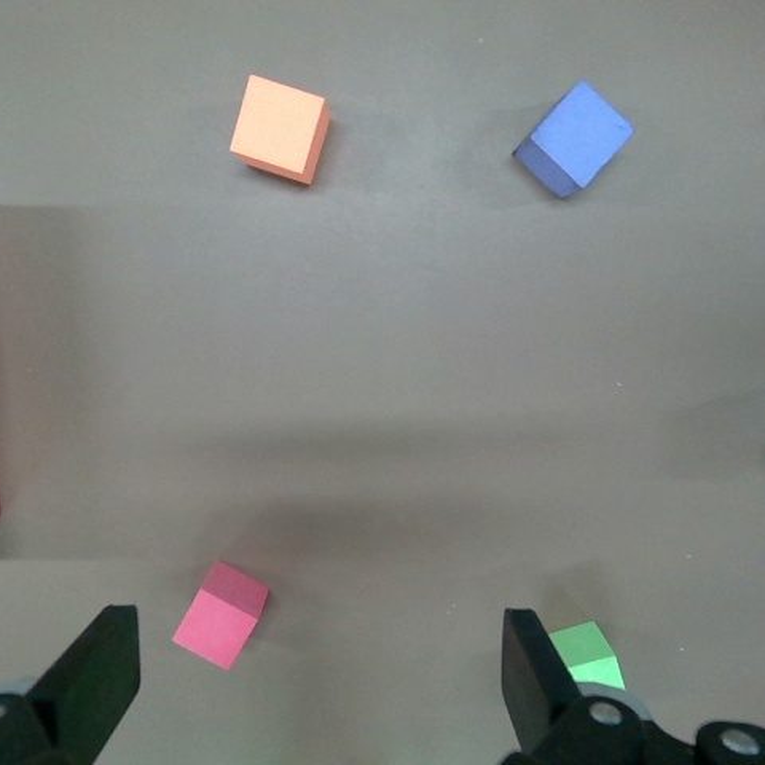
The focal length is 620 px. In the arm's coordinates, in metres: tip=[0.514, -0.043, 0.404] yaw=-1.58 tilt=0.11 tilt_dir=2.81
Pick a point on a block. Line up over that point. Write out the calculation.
Block: pixel (284, 120)
Going straight down, the gripper lands at: (365, 372)
Error right in the picture ≈ -0.057 m
Error up in the picture ≈ 0.208 m
Picture right, in the arm's axes = (cos(yaw), sin(yaw)) = (cos(-1.58), sin(-1.58)) = (-0.009, -1.000)
Picture up, in the arm's axes = (-sin(yaw), cos(yaw)) = (1.000, -0.009)
Move = error right × picture right + error up × picture up = -0.057 × (-0.009, -1.000) + 0.208 × (1.000, -0.009) = (0.209, 0.055) m
New position = tip + move = (0.514, -0.043) + (0.209, 0.055) = (0.723, 0.012) m
Distance to move = √(0.209² + 0.055²) = 0.216 m
Already lined up (within 0.02 m)? 0.216 ≥ 0.02, so no
